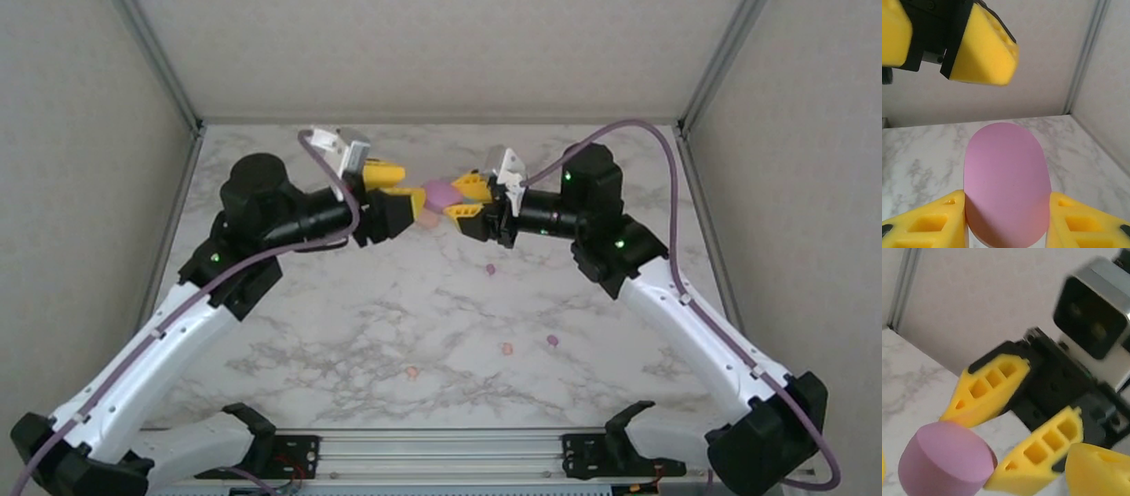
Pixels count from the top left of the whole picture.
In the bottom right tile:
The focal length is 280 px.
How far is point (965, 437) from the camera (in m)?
0.15
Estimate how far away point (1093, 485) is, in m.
0.07
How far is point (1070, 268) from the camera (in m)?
0.65
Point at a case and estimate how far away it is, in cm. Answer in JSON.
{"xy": [945, 475], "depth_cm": 11.5}
